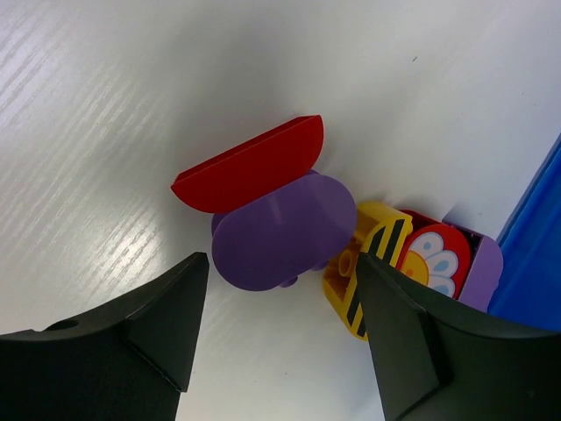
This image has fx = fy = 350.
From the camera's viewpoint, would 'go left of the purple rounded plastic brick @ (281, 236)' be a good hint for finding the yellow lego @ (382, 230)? no
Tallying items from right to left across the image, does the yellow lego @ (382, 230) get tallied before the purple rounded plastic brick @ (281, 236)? yes
